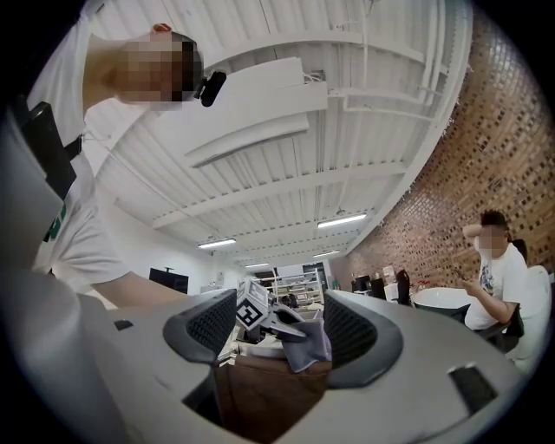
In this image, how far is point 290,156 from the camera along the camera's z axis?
1.767 meters

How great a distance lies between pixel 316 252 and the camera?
208.05 inches

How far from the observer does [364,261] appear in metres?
4.014

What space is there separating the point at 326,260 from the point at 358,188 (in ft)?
12.692

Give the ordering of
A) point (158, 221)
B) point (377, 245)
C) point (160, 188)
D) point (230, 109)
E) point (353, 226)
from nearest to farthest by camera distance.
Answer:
point (230, 109), point (160, 188), point (158, 221), point (377, 245), point (353, 226)

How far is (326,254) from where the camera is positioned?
513.7 cm

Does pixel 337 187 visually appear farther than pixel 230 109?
Yes

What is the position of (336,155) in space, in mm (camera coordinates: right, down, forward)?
(884, -1010, 1794)

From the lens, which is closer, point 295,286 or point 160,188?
point 160,188

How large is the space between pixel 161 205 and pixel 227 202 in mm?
1553

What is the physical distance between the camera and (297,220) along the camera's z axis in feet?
11.461

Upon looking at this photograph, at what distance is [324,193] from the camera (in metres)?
2.582

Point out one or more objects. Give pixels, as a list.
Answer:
- cloth [310, 342]

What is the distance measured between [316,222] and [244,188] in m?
2.219

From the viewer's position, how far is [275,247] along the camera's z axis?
5034 millimetres

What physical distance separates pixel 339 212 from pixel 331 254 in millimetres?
3283

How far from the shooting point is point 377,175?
190.5 centimetres

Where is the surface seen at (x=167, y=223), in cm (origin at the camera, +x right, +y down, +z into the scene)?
(-257.8, 4.5, 249.0)
